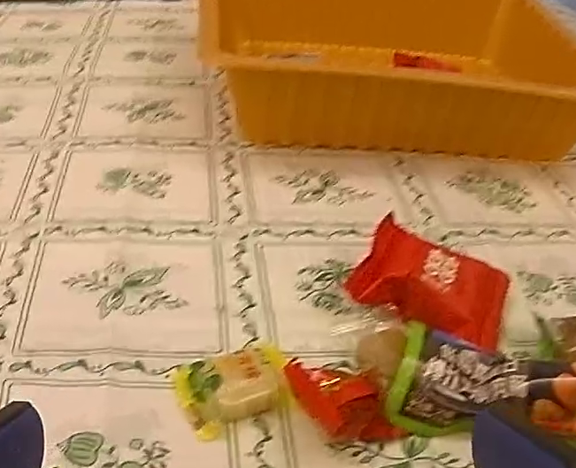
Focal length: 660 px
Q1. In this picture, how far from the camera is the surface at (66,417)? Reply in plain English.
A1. Maybe 21.8 centimeters.

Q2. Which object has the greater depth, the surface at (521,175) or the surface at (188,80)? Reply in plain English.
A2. The surface at (188,80), by depth.

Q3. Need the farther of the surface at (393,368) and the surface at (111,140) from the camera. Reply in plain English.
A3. It would be the surface at (111,140).

